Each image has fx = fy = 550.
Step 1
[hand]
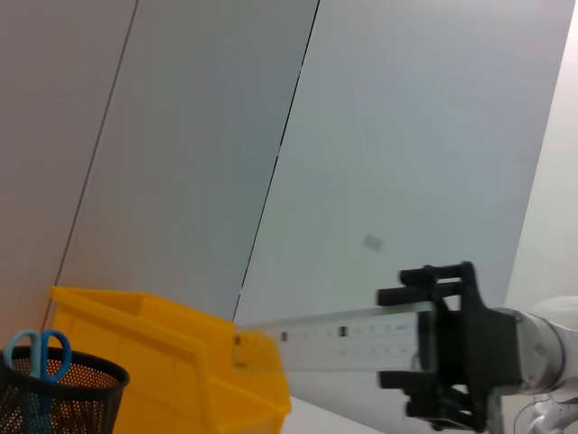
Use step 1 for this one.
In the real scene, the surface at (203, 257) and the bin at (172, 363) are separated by 35 cm, point to point.
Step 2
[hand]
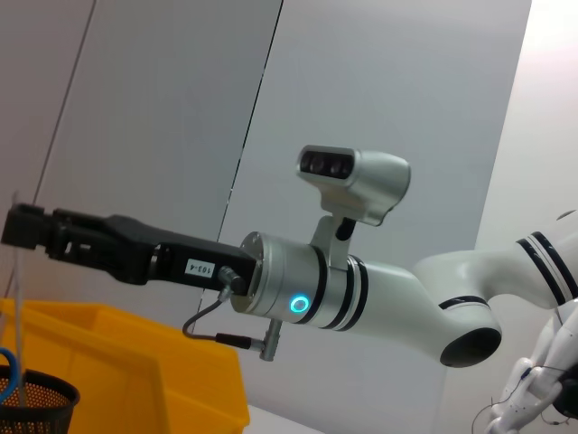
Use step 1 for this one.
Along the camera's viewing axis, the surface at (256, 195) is 91 cm out.
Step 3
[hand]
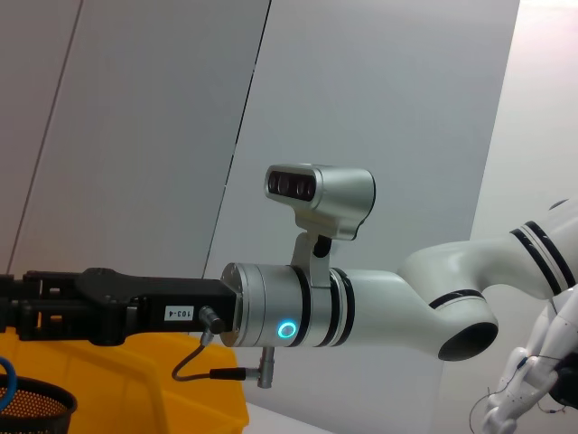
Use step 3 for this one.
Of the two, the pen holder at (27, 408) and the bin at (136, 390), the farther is the bin.
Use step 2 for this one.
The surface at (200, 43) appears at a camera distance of 76 cm.
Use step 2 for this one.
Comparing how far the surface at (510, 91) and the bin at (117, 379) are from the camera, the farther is the surface at (510, 91).
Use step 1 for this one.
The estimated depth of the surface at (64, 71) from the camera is 52 cm.
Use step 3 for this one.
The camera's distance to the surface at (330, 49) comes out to 91 cm.
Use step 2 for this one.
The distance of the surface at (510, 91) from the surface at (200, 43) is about 46 cm.
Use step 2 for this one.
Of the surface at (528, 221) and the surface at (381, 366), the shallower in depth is the surface at (381, 366).
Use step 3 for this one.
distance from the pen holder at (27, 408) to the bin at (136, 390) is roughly 9 cm
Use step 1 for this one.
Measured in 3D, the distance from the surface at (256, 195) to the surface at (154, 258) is 25 cm.
